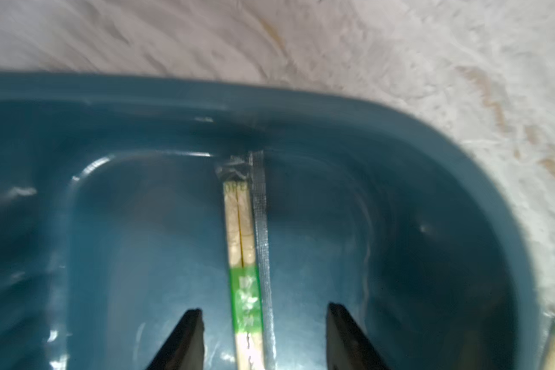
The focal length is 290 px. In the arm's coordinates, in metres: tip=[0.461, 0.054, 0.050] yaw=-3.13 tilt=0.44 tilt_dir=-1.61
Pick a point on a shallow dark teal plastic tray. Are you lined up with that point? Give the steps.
Shallow dark teal plastic tray: at (44, 239)
Going straight down, the gripper lands at: (262, 276)
Offset right in the image ≈ -0.094 m
Offset up in the image ≈ 0.016 m
Image right, in the arm's axes = (cos(yaw), sin(yaw)) = (cos(-3.13), sin(-3.13)) = (-1.000, -0.012)
Image up, in the arm's axes = (-sin(yaw), cos(yaw)) = (0.012, -1.000)
Move = offset right · image right + offset up · image up = -0.094 · (-1.000, -0.012) + 0.016 · (0.012, -1.000) = (0.094, -0.015) m
Target = tip + move = (0.461, 0.054) + (0.094, -0.015) = (0.555, 0.039) m
Length of the move = √(0.094² + (-0.015)²) = 0.095 m
Lined up (within 0.02 m)? 0.095 ≥ 0.02, so no
